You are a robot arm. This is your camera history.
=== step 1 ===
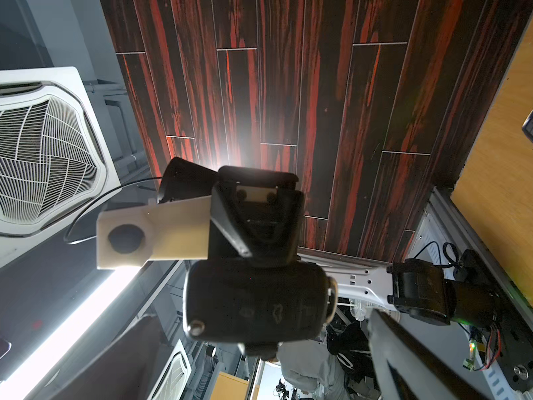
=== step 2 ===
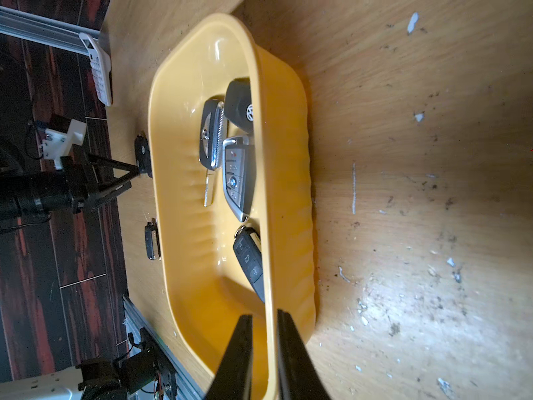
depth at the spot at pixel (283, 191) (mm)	132
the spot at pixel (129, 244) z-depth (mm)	599
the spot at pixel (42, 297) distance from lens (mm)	596
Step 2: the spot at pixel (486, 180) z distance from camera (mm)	106
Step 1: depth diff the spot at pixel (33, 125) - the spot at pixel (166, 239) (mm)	1284
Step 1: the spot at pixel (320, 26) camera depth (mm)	498
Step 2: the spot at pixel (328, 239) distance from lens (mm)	167
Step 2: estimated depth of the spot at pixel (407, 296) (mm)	135
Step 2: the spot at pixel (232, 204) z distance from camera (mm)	220
